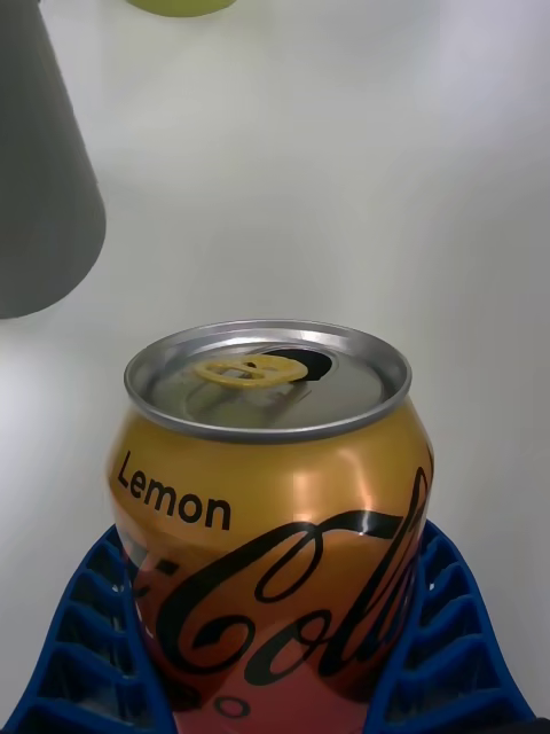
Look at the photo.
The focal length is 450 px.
the point at (532,349) camera distance ... 364mm
the point at (464,304) ↔ the point at (460,108) distance ... 206mm
depth diff the point at (464,304) - the point at (480,555) ... 55mm
farthest of the point at (460,108) and the point at (484,377) ... The point at (460,108)
camera-to-point at (446,286) distance ... 374mm
distance the point at (484,377) to the point at (480,555) ... 132mm
3D dist the point at (532,349) to the point at (446,286) ... 86mm
